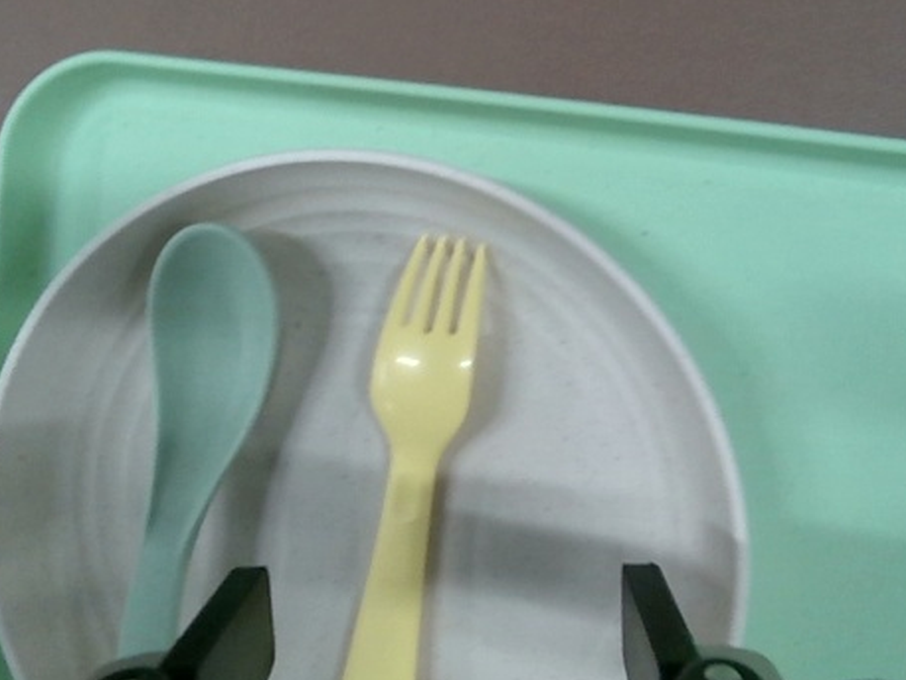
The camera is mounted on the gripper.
pale yellow fork pixel ... <424, 392>
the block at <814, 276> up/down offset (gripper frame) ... No block visible.
grey-green spoon position in the image ... <204, 352>
the small off-white plate at <594, 433> left/right of gripper ... Right.
